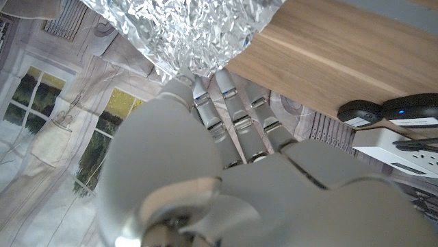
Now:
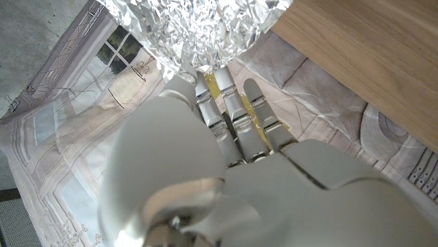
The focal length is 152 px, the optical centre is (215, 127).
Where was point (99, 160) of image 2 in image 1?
[39, 235]
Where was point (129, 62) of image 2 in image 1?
[47, 116]
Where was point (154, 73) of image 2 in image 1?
[79, 120]
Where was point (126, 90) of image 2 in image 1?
[52, 148]
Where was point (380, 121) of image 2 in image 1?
[283, 102]
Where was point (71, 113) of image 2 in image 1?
out of view
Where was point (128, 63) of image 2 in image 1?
[47, 117]
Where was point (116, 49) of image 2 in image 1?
[26, 105]
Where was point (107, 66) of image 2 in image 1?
[22, 126]
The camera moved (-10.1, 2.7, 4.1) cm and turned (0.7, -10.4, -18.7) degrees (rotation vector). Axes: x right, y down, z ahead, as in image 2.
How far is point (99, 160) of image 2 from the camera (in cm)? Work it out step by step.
Match in image 1: (39, 235)
Lens distortion: small, but non-square pixels can throw off triangulation
Estimated depth ≈ 40.6 cm
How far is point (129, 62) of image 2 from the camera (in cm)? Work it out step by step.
Match in image 1: (47, 116)
Lens distortion: small, but non-square pixels can throw off triangulation
Estimated depth ≈ 54.2 cm
